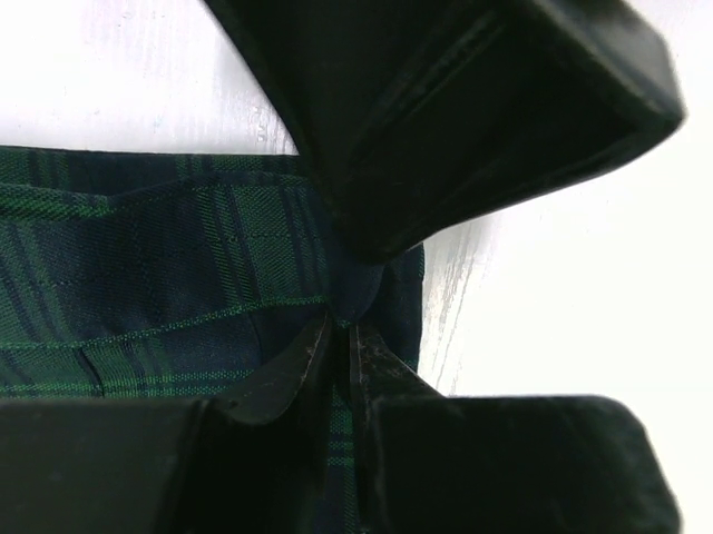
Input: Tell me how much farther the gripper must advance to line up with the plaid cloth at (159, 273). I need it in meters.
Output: 0.006 m
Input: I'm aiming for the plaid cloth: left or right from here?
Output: left
